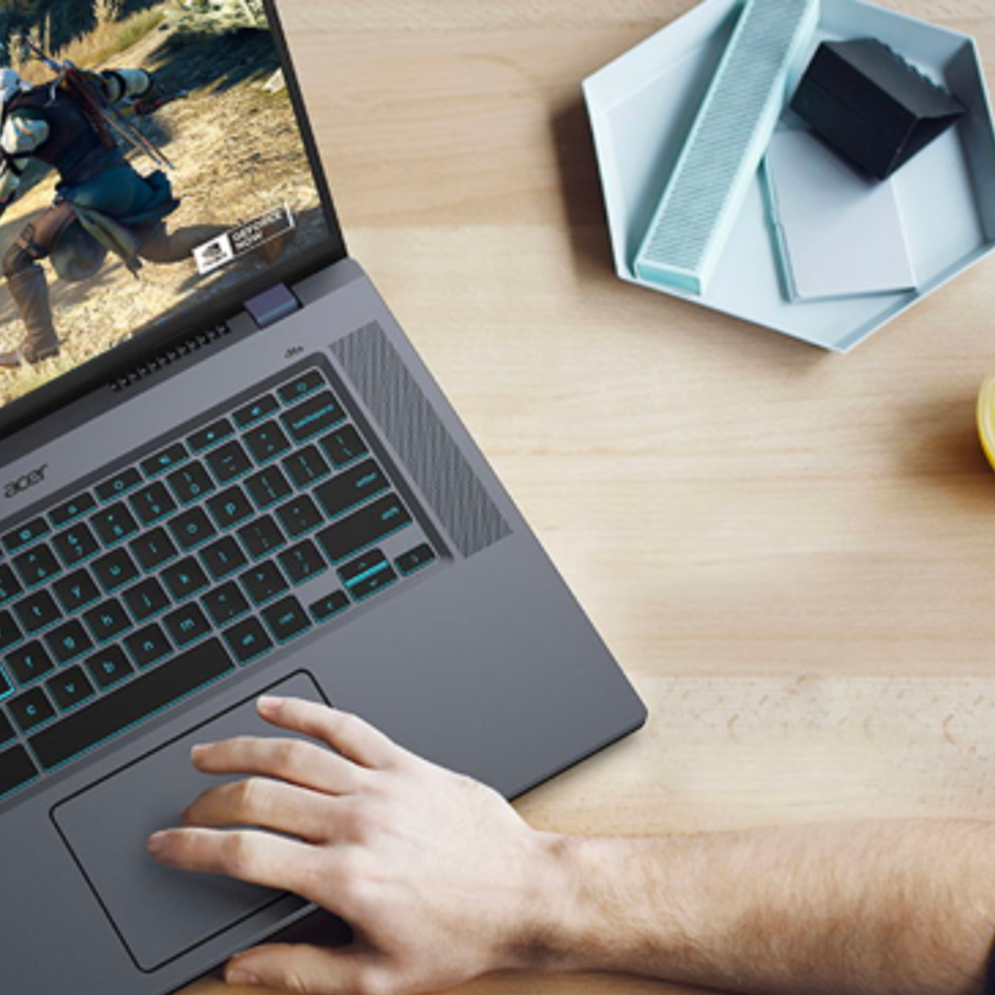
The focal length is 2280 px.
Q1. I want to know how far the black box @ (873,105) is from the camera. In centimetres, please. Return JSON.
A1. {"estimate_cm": 103.2}

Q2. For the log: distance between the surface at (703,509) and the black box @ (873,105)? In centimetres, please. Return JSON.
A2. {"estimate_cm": 20.0}

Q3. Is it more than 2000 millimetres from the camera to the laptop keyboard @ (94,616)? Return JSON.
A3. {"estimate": false}

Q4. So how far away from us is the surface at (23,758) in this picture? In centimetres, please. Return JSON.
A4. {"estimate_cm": 96.1}

